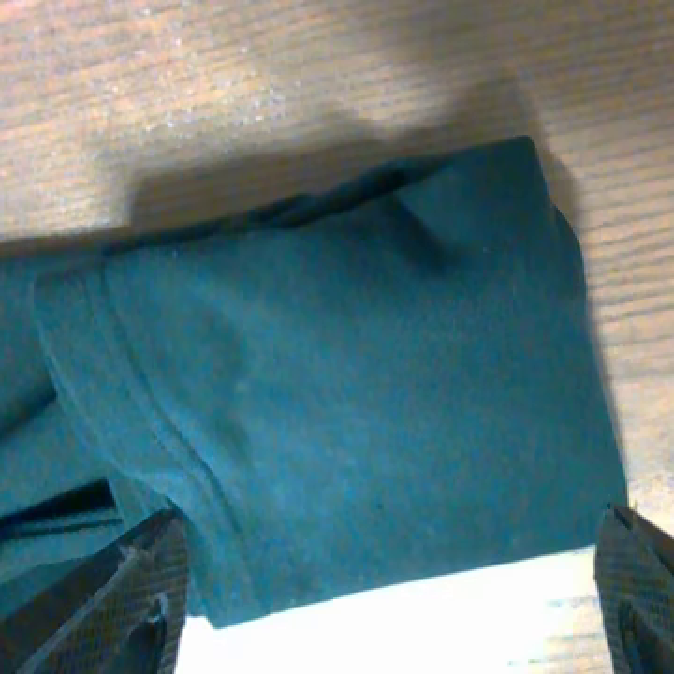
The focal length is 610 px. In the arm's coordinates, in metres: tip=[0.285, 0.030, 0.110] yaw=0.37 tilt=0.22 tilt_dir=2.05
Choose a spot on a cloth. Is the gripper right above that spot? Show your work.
Cloth: pixel (307, 375)
Where the gripper would land: (395, 390)
Gap right in the image ~ -0.026 m
Gap up in the image ~ 0.005 m
Image right, in the arm's axes = (cos(yaw), sin(yaw)) = (cos(0.37), sin(0.37)) = (0.932, 0.362)
Image up, in the arm's axes = (-sin(yaw), cos(yaw)) = (-0.362, 0.932)
Move = gap right * image right + gap up * image up = -0.026 * (0.932, 0.362) + 0.005 * (-0.362, 0.932) = (-0.026, -0.005) m
Target = tip + move = (0.285, 0.030) + (-0.026, -0.005) = (0.259, 0.025) m
Length of the move = sqrt((-0.026)**2 + (-0.005)**2) = 0.026 m
Lined up (within 0.02 m)? 0.026 >= 0.02, so no
